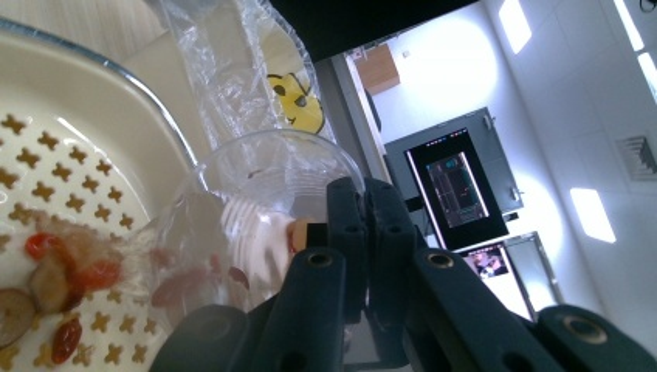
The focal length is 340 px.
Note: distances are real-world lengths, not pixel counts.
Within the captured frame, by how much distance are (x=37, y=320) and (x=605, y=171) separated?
4276 mm

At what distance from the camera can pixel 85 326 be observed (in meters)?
0.12

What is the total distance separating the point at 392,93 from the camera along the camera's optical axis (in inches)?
171.21

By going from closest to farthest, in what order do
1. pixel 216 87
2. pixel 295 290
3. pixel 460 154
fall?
pixel 295 290 → pixel 216 87 → pixel 460 154

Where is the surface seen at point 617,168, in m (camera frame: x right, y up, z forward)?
(2.750, 0.178, 3.158)

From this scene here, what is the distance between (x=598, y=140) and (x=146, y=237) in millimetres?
4189

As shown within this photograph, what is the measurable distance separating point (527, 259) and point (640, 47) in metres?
2.41

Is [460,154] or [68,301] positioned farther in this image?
[460,154]

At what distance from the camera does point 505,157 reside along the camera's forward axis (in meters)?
4.09

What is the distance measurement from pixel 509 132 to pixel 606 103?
108.9 cm

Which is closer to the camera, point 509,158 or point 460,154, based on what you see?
point 460,154

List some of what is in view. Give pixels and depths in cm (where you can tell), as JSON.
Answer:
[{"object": "cream strainer bowl", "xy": [85, 146], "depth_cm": 14.1}, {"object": "clear plastic cup", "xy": [271, 179]}]

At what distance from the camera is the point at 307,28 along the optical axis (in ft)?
4.16

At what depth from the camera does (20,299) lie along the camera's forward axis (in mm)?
103

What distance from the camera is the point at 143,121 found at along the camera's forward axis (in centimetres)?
14.9

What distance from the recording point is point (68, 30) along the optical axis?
0.28 metres

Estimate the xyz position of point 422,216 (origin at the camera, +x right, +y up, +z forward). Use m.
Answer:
(0.583, -0.180, 2.063)

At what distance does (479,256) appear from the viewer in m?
2.05
